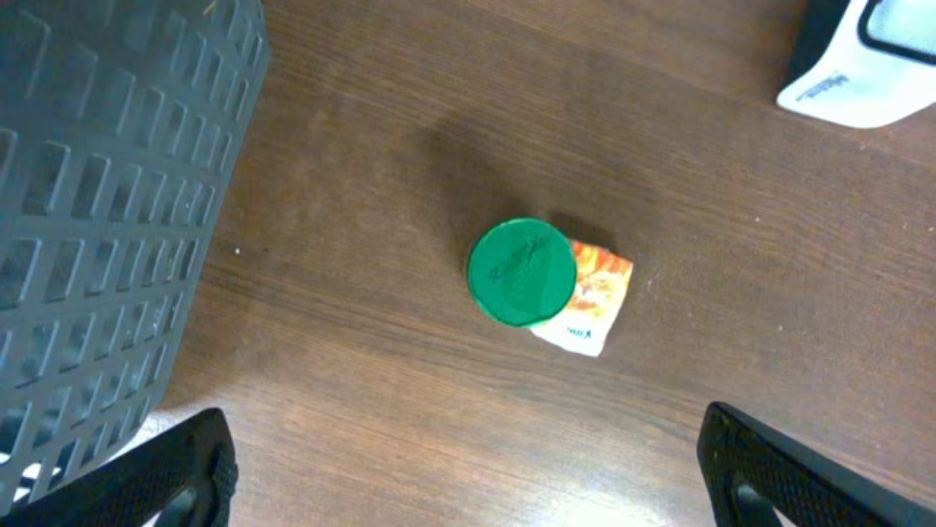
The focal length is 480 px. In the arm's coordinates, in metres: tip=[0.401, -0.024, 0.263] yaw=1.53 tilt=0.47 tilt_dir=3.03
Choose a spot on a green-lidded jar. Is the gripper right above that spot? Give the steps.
Green-lidded jar: pixel (521, 262)
Spot straight below the gripper: (454, 313)
Error right in the picture: about 0.038 m
Error up in the picture: about 0.038 m
Picture right, in the arm's axes = (cos(yaw), sin(yaw)) = (cos(1.53), sin(1.53)) = (0.041, 0.999)
Picture up, in the arm's axes = (-sin(yaw), cos(yaw)) = (-0.999, 0.041)
Move = error right * picture right + error up * picture up = 0.038 * (0.041, 0.999) + 0.038 * (-0.999, 0.041) = (-0.036, 0.040) m
Goal = tip + move = (0.401, -0.024) + (-0.036, 0.040) = (0.365, 0.016) m
Distance to move = sqrt((-0.036)^2 + 0.040^2) = 0.054 m
Lined up (within 0.02 m)? 0.054 >= 0.02, so no
